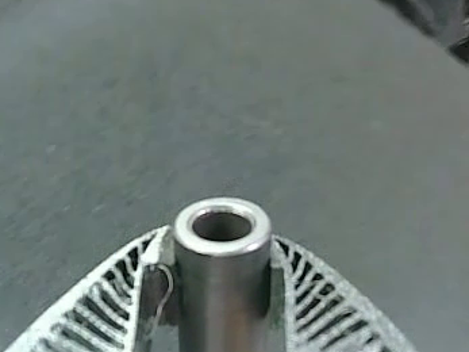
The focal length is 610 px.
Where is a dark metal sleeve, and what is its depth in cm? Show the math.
Pixel: (220, 293)
Edge pixels: (172, 295), (269, 295)
Size in pixels = 269 - 172 = 97 px
Physical size ~ 2.0 cm
Distance from the camera = focal length * physical size / size in pixels = 610 * 2.0 / 97 = 12.6 cm
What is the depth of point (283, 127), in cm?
33.4
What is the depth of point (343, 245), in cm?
30.0
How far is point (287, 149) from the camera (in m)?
0.33
